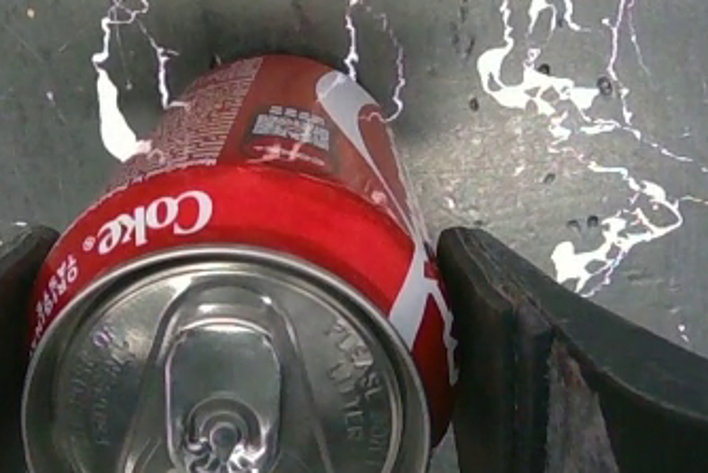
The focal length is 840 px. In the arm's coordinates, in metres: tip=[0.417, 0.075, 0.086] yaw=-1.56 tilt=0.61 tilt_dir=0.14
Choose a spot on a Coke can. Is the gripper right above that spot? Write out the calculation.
Coke can: pixel (242, 374)
Going straight down, the gripper lands at: (253, 242)
Offset right in the image ≈ 0.003 m
Offset up in the image ≈ -0.001 m
Image right, in the arm's axes = (cos(yaw), sin(yaw)) = (cos(-1.56), sin(-1.56)) = (0.011, -1.000)
Image up, in the arm's axes = (-sin(yaw), cos(yaw)) = (1.000, 0.011)
Move = offset right * image right + offset up * image up = 0.003 * (0.011, -1.000) + (-0.001) * (1.000, 0.011) = (-0.001, -0.003) m
Target = tip + move = (0.417, 0.075) + (-0.001, -0.003) = (0.416, 0.072) m
Distance to move = sqrt((-0.001)^2 + (-0.003)^2) = 0.003 m
Lined up (within 0.02 m)? 0.003 < 0.02, so yes
